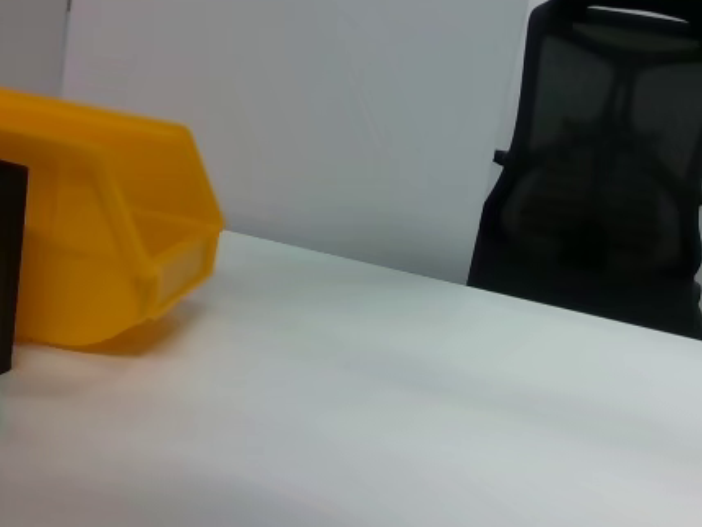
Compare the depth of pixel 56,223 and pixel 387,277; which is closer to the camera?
Pixel 56,223.

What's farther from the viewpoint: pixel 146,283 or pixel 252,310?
Pixel 252,310.

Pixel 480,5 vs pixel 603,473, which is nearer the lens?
Pixel 603,473.

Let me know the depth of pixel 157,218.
0.648 meters.

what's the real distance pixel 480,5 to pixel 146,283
0.439 meters.

